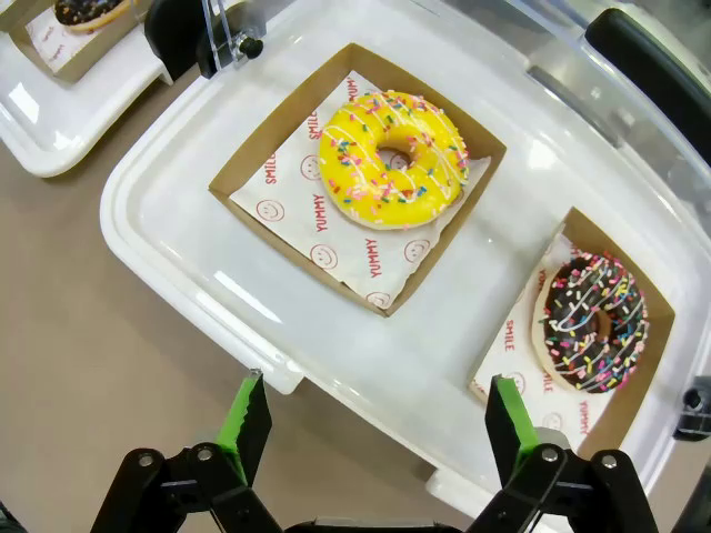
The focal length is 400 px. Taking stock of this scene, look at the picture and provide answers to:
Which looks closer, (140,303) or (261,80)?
(140,303)

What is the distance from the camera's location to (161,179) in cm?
23.9

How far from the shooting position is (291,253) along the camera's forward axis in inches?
9.31

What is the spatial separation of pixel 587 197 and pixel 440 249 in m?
0.150

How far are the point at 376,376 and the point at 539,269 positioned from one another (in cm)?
13.2

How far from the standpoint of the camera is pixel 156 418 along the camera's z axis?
0.756 feet

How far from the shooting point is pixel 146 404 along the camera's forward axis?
231mm

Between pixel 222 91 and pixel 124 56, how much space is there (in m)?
0.106

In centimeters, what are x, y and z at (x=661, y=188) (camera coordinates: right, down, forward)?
(27.9, -8.1, 28.6)

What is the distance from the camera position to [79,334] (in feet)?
0.762

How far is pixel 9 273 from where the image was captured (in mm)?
231

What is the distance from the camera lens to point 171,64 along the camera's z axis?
248 millimetres

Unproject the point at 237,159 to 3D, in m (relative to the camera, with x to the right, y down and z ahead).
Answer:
(-0.071, -0.071, 0.229)

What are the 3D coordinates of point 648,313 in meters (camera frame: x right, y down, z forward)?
(0.227, 0.028, 0.255)

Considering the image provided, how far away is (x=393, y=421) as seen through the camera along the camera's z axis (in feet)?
0.762

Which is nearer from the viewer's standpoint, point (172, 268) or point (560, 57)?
point (172, 268)

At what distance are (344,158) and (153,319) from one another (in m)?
0.159

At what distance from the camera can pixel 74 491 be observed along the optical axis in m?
0.213

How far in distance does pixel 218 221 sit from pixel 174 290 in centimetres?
5.2

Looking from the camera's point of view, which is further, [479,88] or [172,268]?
[479,88]

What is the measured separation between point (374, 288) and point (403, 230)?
0.042 metres
